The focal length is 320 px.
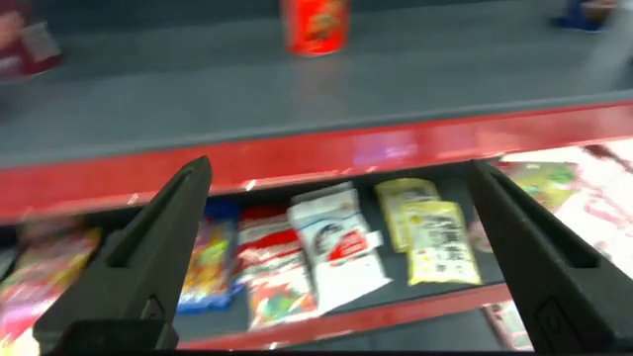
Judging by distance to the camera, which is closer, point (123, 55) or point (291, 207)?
point (123, 55)

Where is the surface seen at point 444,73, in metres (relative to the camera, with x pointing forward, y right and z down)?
(0.347, 0.139, -0.120)

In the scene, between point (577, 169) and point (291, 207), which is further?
point (291, 207)

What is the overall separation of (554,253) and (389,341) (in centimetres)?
95.9

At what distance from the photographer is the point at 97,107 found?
320 mm

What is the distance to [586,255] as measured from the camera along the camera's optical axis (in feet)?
0.263

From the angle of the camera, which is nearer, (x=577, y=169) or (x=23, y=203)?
(x=23, y=203)

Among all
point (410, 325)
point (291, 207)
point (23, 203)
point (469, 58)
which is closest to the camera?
point (23, 203)

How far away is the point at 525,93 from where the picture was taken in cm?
31.3

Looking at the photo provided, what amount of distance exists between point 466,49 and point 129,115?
38.7 cm

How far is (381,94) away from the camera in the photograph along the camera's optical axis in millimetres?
319

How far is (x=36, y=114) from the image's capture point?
31.4cm

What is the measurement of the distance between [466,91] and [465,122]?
4.6 cm

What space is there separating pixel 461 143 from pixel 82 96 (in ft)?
1.270

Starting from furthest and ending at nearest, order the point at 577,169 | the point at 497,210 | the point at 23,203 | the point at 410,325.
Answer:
the point at 410,325 → the point at 577,169 → the point at 23,203 → the point at 497,210

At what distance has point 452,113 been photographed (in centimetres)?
29.3

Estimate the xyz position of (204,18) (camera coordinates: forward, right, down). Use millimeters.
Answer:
(475, -165, -247)

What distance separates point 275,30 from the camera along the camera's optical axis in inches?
17.88

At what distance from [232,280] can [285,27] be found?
0.451m

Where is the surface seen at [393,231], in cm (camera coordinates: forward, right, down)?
(69.4, 16.6, 10.1)

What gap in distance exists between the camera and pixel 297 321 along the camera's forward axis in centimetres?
57.9

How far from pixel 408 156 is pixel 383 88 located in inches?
3.15

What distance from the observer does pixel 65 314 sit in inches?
2.56
